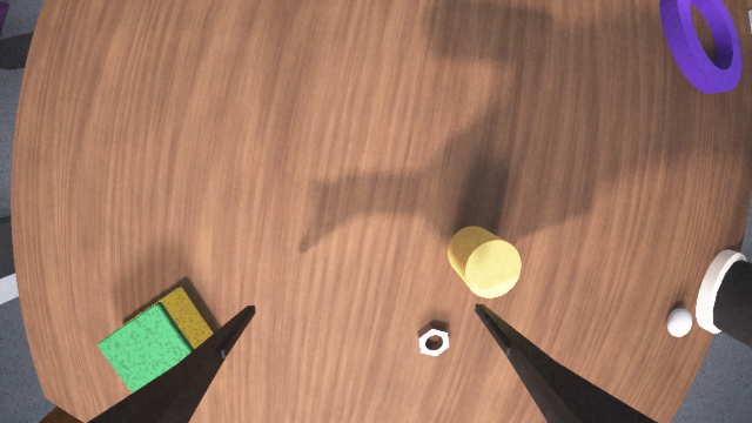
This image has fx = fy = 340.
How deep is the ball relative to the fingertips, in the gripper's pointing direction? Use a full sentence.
The forward offset of the ball from the gripper's fingertips along the tool axis is 3.4 cm.
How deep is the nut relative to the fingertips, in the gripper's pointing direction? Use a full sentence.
The forward offset of the nut from the gripper's fingertips along the tool axis is 5.3 cm.
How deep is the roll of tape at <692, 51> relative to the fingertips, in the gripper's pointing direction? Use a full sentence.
The forward offset of the roll of tape from the gripper's fingertips along the tool axis is 3.4 cm.
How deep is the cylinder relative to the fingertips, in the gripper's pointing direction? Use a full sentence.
The forward offset of the cylinder from the gripper's fingertips along the tool axis is 1.7 cm.
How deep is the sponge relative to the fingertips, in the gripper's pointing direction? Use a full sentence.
The forward offset of the sponge from the gripper's fingertips along the tool axis is 2.4 cm.
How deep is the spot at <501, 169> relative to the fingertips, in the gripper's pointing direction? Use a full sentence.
The forward offset of the spot at <501, 169> from the gripper's fingertips along the tool axis is 5.9 cm.
